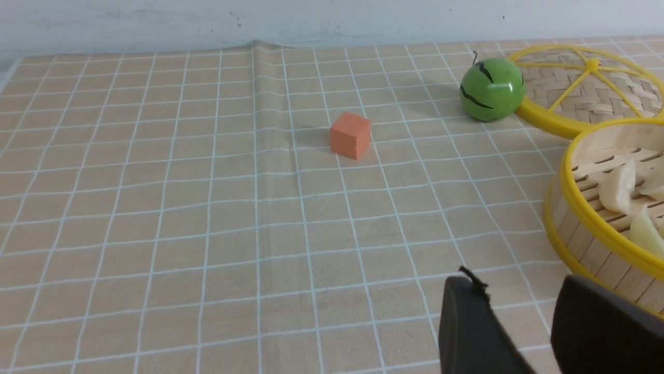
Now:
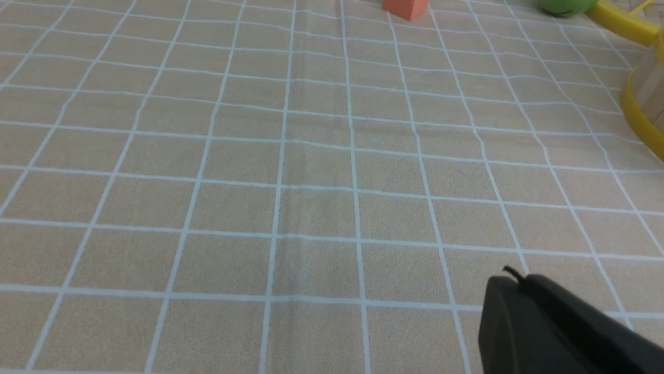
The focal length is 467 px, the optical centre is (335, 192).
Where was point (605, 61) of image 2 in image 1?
[529, 167]
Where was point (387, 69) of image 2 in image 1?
[340, 226]
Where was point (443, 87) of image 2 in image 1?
[389, 236]
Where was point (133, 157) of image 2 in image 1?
out of view
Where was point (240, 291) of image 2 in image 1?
out of view
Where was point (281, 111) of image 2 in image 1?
[255, 298]
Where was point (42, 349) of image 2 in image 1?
out of view
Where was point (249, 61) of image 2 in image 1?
[223, 246]
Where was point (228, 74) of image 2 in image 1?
[207, 265]
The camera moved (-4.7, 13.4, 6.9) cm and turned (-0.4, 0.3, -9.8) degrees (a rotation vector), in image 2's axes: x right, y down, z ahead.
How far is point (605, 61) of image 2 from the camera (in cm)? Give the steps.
Same point in image 1: (529, 167)
Lens distortion: small
Corrected for the turn = (529, 167) rotated by (0.4, -0.3, 9.8) degrees = (528, 197)
Shift in y = 197 - 61 = 136 px
Pixels from centre = 197 - 192 = 5 px
Depth = (focal length * move down - pixels from centre * move ahead) / shift = (467 * 13.4 - 5 * 6.9) / 136 = (6257.8 - 34.5) / 136 = 6223.3 / 136 = 45.8 cm
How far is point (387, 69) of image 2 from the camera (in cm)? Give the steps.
Same point in image 1: (340, 226)
Lens distortion: small
Corrected for the turn = (340, 226) rotated by (0.4, -0.3, 9.8) degrees = (332, 223)
Shift in y = 223 - 69 = 154 px
Pixels from centre = 223 - 192 = 31 px
Depth = (focal length * move down - pixels from centre * move ahead) / shift = (467 * 13.4 - 31 * 6.9) / 154 = (6257.8 - 213.9) / 154 = 6043.9 / 154 = 39.2 cm
